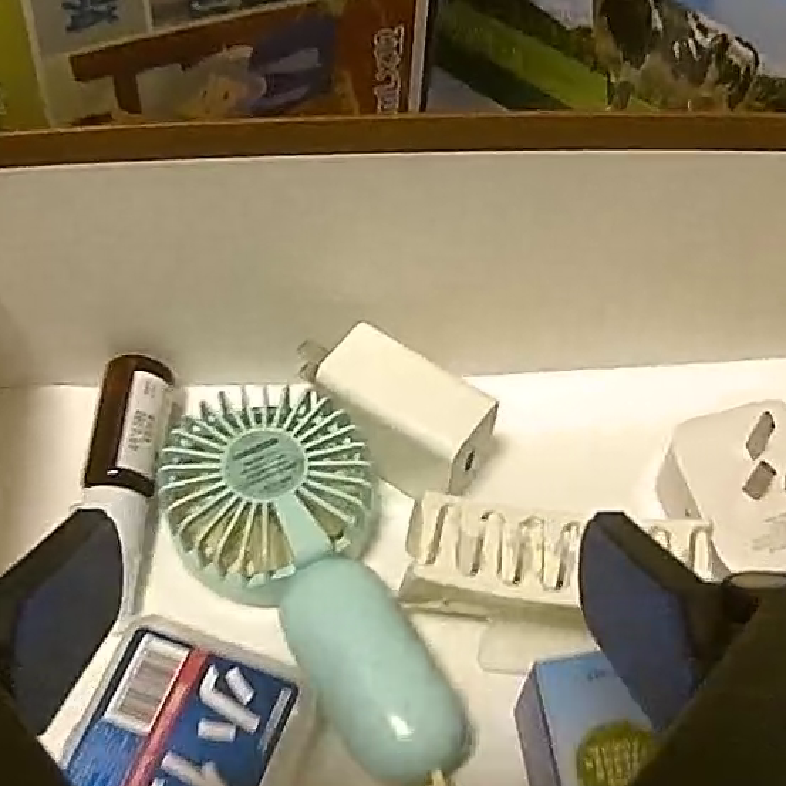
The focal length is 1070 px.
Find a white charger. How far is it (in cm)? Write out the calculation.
Pixel: (421, 418)
Edge pixels: (368, 445), (422, 356)
Apparent size = √((422 − 368)² + (445 − 356)²) = 104 px
True size ≈ 3.1 cm
Depth = focal length × true size ÷ apparent size = 1070 × 3.1 ÷ 104 = 31.9 cm
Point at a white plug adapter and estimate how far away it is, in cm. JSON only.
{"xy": [745, 469], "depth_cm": 31.0}
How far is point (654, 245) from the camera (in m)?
0.318
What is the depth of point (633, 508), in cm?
33.3
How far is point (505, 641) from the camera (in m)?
0.295
